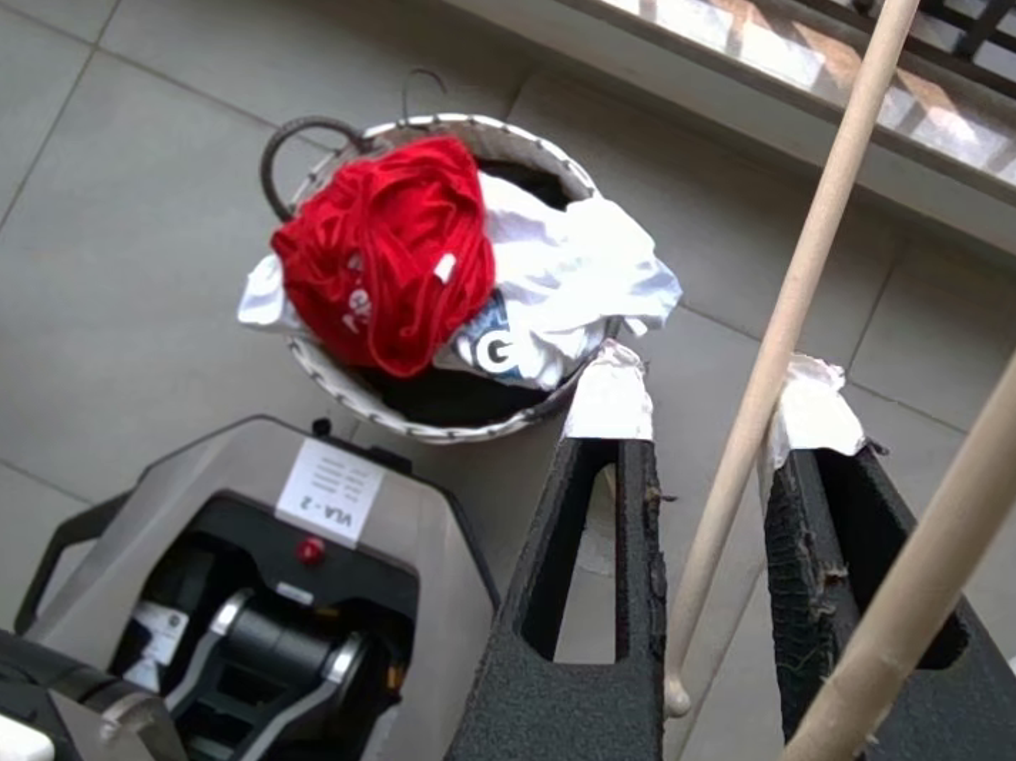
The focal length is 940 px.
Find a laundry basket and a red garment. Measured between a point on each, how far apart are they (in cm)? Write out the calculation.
Laundry basket: at (493, 140), depth: about 106.6 cm
Red garment: at (392, 218), depth: about 95.9 cm
Offset in the image plane: about 14.3 cm
Depth offset = 106.6 - 95.9 = 10.7 cm
Straight-line distance = sqrt(offset in the image plane^2 + depth offset^2) = sqrt(14.3^2 + 10.7^2) = 17.9 cm
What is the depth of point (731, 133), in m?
1.286
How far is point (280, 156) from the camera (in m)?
1.408
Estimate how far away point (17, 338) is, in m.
1.404
